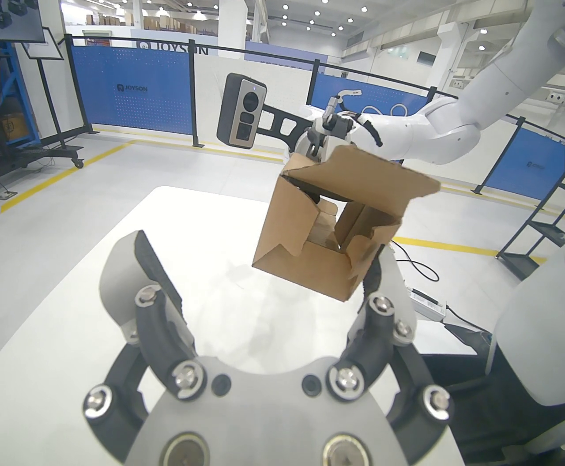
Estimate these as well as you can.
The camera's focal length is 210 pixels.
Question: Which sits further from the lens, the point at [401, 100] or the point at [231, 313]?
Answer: the point at [401, 100]

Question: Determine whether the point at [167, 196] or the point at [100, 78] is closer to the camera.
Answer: the point at [167, 196]

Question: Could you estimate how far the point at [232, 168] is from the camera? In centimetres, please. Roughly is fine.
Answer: roughly 247 cm

